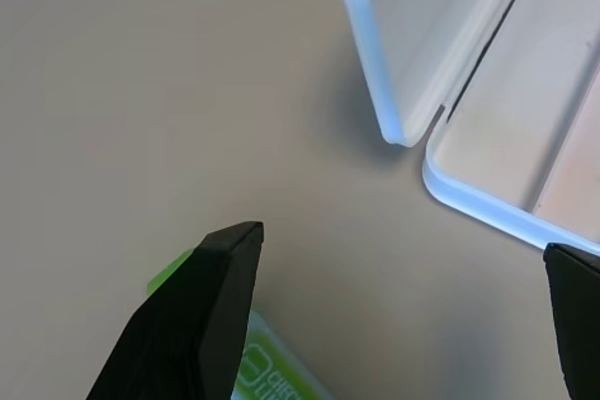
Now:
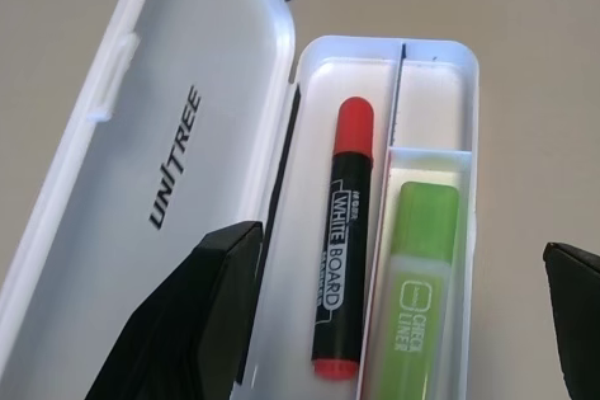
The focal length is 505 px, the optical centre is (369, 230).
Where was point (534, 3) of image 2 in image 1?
out of view
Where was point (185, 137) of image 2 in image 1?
out of view
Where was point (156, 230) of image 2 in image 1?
out of view
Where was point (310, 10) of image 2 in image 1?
out of view
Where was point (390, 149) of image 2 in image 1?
out of view
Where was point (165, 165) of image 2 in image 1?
out of view
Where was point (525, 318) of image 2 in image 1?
out of view
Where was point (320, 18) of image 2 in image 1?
out of view
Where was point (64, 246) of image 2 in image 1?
out of view
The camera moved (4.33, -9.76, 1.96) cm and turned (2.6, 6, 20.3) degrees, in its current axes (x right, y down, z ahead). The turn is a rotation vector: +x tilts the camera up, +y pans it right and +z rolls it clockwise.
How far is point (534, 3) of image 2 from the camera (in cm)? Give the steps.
Match in image 1: out of view, so can't triangulate
Depth by eye ~ 25.7 cm
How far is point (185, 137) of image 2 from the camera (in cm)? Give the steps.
Match in image 1: out of view, so can't triangulate
Depth by eye ~ 17.7 cm
